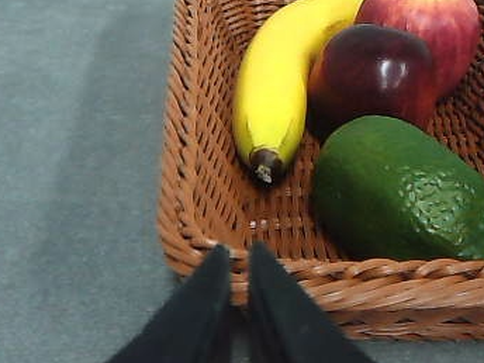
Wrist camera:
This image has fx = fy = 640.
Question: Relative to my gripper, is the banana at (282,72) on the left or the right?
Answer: To grasp the banana at (282,72), the jaws have to slide right.

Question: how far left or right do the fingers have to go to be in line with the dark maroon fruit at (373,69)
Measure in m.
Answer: With respect to the gripper tips, the lateral displacement of the dark maroon fruit at (373,69) is 0.062 metres right.

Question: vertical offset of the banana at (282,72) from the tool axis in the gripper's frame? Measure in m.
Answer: For the arm to point straight at the banana at (282,72), its up/down shift in the gripper's frame is 0.023 metres down.

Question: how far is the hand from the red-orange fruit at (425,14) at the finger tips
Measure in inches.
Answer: The separation between the fingertips and the red-orange fruit at (425,14) measures 9.6 inches.

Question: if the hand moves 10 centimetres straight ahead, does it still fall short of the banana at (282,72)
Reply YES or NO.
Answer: YES

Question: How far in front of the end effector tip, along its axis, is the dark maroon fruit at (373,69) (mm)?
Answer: The approach depth from the fingertips to the dark maroon fruit at (373,69) is about 182 millimetres.

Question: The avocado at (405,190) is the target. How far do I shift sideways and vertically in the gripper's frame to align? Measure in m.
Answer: The sideways and vertical offset from the gripper's axis to the avocado at (405,190) is 0.061 metres right and 0.041 metres down.

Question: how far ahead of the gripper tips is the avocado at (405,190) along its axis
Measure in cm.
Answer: The forward offset of the avocado at (405,190) from the gripper's fingertips along the gripper's pointing direction is 10.7 centimetres.

